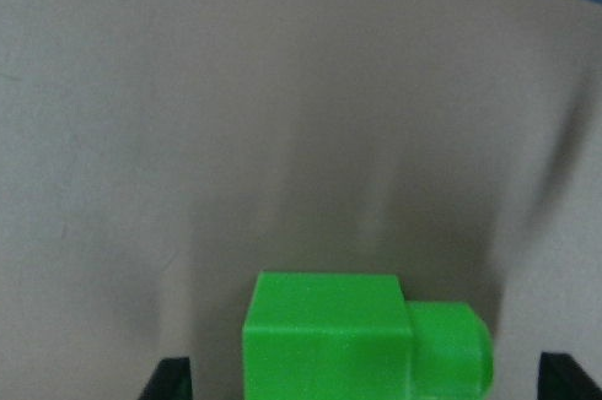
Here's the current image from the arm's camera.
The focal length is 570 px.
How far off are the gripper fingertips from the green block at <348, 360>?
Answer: 38 mm away.
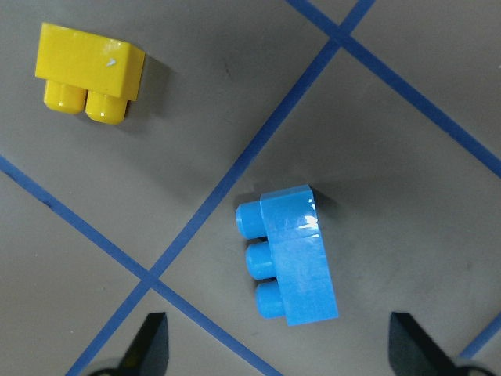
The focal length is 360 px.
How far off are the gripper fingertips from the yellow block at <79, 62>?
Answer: 210 mm away.
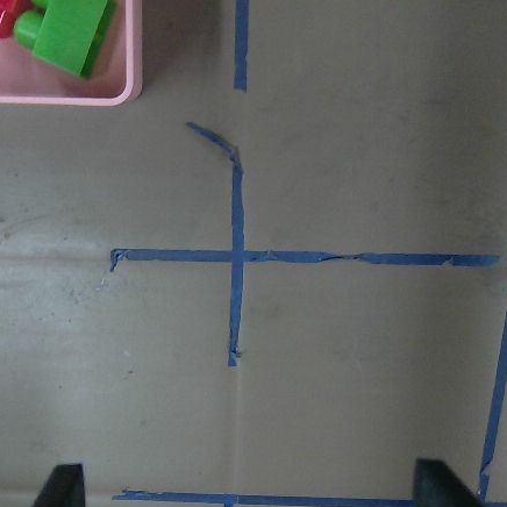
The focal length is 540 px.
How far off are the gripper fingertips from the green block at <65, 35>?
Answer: 344 mm away.
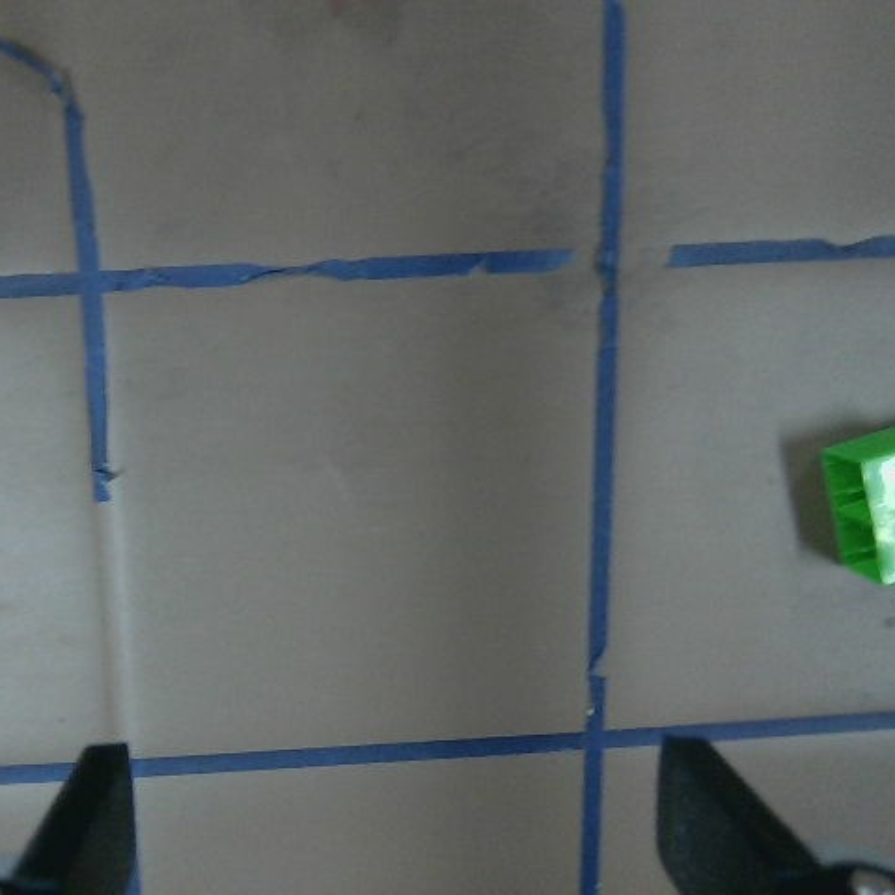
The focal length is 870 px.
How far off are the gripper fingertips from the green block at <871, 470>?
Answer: 332 mm away.
